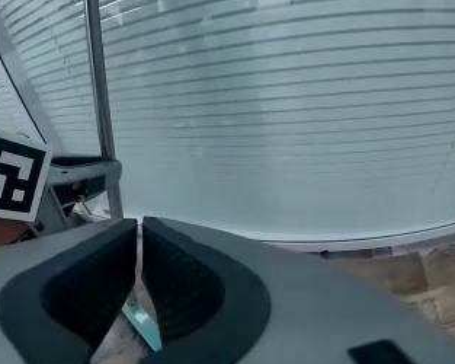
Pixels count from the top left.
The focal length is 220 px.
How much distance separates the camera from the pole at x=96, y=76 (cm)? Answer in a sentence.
The camera sees the pole at x=96, y=76 at a depth of 19.9 centimeters.
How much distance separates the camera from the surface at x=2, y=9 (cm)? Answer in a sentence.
The camera's distance to the surface at x=2, y=9 comes out to 21.0 centimeters.
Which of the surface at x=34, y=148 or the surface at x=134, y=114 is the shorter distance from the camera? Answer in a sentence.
Looking at the surface at x=34, y=148 and the surface at x=134, y=114, what sits nearer the lens is the surface at x=34, y=148.
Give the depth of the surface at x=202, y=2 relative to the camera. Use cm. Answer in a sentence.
Seen from the camera, the surface at x=202, y=2 lies at a depth of 26.0 centimeters.
